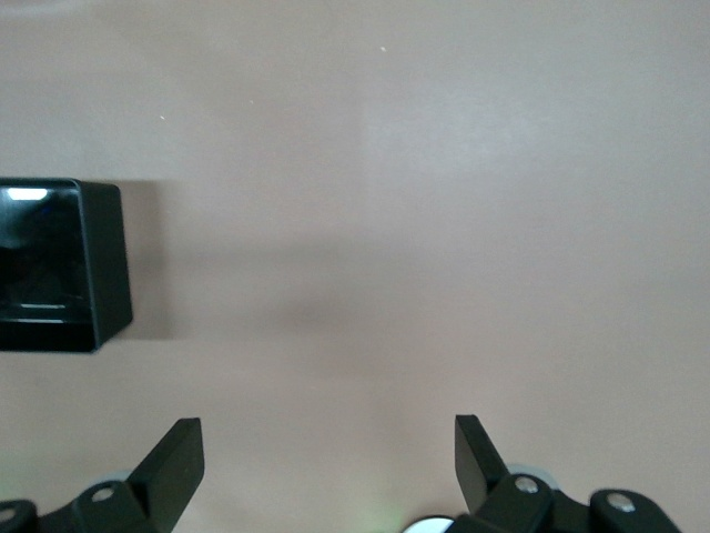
please estimate depth for the surface at (x=397, y=392)
A) 264 millimetres B) 425 millimetres C) 686 millimetres D) 1107 millimetres
C) 686 millimetres

From this vantage point, how far off is the surface at (x=279, y=197)?
A) 313 millimetres B) 446 millimetres C) 637 millimetres
C) 637 millimetres

Distance of the surface at (x=407, y=130) from the lens?
A) 603 millimetres B) 943 millimetres
A) 603 millimetres

Estimate the camera's range to the surface at (x=668, y=340).
A) 634 millimetres B) 336 millimetres C) 94 millimetres D) 178 millimetres
A) 634 millimetres

